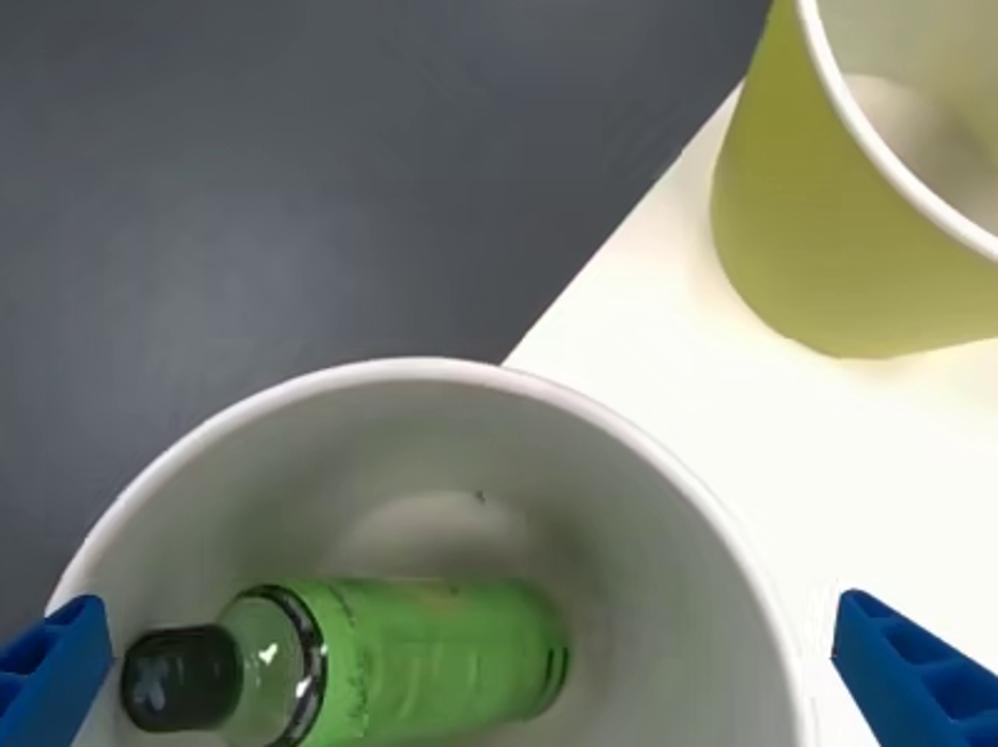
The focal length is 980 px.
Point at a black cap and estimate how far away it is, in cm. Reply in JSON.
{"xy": [172, 678], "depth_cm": 27.6}
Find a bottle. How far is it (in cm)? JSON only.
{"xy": [332, 668], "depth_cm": 31.3}
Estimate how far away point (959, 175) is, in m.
0.51
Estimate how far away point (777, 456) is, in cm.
49.2
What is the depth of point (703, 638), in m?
0.31
